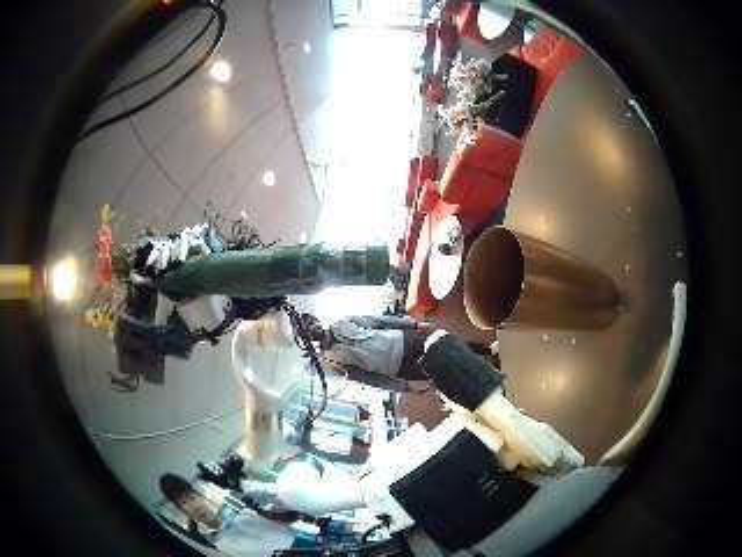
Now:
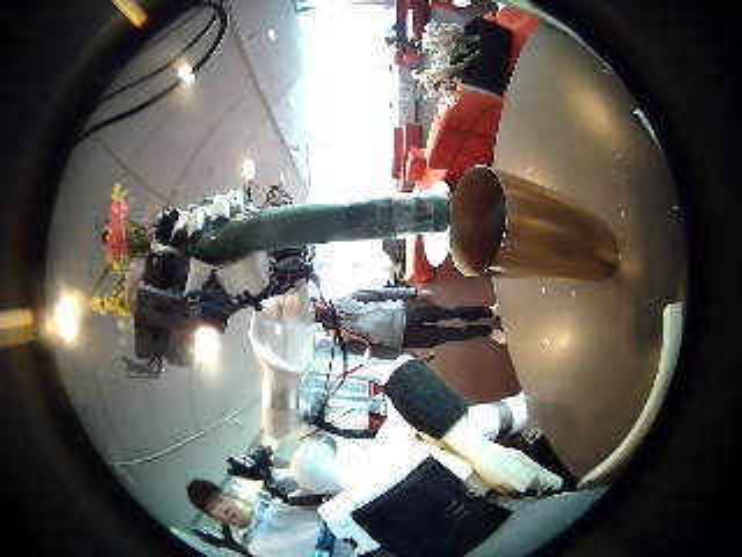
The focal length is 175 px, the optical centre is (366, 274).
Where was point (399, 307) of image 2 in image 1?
[398, 336]
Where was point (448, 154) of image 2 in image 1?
[462, 190]
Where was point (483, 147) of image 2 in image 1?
[498, 186]
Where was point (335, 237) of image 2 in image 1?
moved
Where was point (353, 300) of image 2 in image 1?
[352, 324]
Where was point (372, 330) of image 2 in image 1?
[368, 357]
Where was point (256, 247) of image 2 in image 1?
moved
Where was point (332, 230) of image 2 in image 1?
moved
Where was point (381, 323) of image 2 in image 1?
[378, 350]
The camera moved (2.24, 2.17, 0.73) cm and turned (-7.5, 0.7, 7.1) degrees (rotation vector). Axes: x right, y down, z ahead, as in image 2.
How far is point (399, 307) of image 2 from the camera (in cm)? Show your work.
Match in image 1: (398, 336)
Lens distortion: small
With the camera's turn undone = (398, 336) rotated by (7.5, -0.7, -7.1) degrees = (400, 307)
Disparity in x = 400 - 399 = 1 px, too small to triangulate
Estimated depth ≈ 120.9 cm
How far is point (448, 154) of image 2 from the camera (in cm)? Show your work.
Match in image 1: (462, 190)
Lens distortion: too large to triangulate
Estimated depth ≈ 126.4 cm
